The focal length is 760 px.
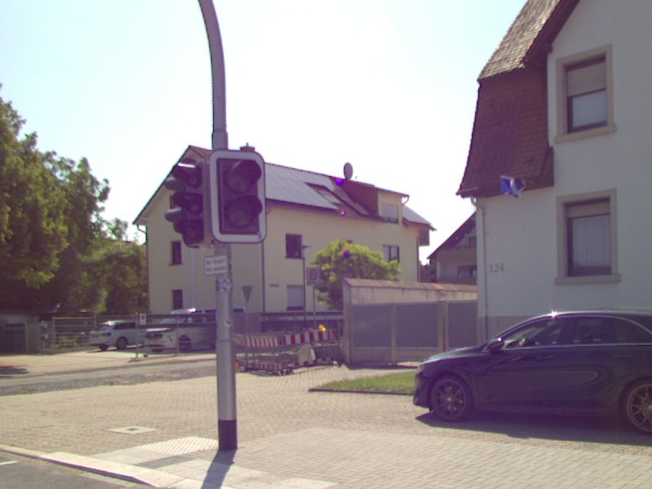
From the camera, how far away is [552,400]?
9.09 metres

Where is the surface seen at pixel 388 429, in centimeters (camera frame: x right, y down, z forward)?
(83, 236, 975)

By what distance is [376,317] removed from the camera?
833 inches

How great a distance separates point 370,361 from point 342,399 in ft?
31.7

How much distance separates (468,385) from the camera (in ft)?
32.4

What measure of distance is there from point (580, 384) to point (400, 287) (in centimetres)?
1546

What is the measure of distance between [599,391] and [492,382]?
4.52 feet

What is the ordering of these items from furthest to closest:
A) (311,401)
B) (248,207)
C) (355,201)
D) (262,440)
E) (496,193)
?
(355,201) > (496,193) > (311,401) > (262,440) > (248,207)

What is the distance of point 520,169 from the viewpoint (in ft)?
58.0

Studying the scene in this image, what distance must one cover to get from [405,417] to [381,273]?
17.0 m

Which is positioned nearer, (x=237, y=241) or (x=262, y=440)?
(x=237, y=241)

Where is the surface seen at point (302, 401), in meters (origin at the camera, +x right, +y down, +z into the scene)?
(-0.41, 2.72, 13.38)

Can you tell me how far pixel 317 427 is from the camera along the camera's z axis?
10.2 m

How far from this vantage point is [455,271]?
249 ft

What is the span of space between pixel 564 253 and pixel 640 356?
28.6 ft

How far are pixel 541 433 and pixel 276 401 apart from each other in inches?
229

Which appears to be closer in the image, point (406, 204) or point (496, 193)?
point (496, 193)

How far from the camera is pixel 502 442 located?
8372 millimetres

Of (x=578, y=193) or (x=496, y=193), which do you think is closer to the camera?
(x=578, y=193)

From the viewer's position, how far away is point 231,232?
27.9ft

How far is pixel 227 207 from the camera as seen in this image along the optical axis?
8.51 meters

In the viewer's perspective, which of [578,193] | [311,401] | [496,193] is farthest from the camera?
[496,193]

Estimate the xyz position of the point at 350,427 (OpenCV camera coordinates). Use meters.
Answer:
(0.35, 2.41, 10.07)
